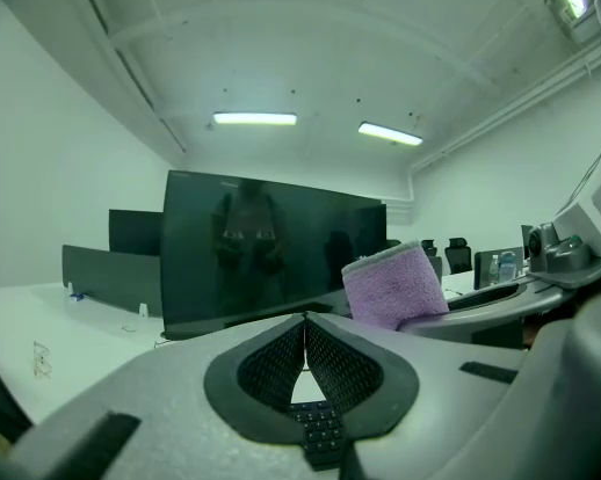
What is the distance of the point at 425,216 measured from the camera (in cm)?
326.4

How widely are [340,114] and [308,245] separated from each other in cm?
313.9

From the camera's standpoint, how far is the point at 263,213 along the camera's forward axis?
38.5cm

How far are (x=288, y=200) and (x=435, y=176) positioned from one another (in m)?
3.950

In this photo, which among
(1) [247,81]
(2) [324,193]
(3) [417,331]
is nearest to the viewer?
(3) [417,331]

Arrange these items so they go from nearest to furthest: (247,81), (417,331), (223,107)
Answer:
1. (417,331)
2. (247,81)
3. (223,107)

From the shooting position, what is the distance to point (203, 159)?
10.447ft

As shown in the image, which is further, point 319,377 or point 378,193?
point 378,193

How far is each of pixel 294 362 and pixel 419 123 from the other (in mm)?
3996

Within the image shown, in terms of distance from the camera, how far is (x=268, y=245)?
0.391 metres

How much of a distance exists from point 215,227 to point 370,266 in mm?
321

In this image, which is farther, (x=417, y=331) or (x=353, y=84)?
(x=353, y=84)

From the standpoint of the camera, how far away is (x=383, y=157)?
11.577 feet

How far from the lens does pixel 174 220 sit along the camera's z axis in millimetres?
310

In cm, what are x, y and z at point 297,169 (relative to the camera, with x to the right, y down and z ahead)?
(-5.6, -141.3, 335.1)

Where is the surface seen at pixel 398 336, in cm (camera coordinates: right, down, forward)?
(4.7, 4.8, 7.4)

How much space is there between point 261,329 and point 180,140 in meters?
4.326

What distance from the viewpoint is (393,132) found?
225.9 cm

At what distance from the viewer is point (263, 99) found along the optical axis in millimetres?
2276

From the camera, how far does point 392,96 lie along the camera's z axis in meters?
2.081

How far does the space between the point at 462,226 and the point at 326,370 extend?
374.4 cm

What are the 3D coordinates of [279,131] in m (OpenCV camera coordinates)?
(-0.414, -2.095, 3.010)

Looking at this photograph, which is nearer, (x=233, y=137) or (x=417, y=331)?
(x=417, y=331)
